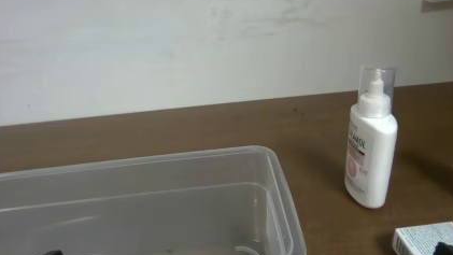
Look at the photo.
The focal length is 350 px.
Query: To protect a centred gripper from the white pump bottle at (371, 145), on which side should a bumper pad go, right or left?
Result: Right
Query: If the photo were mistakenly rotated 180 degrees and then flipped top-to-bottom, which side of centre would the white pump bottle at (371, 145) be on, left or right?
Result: Left
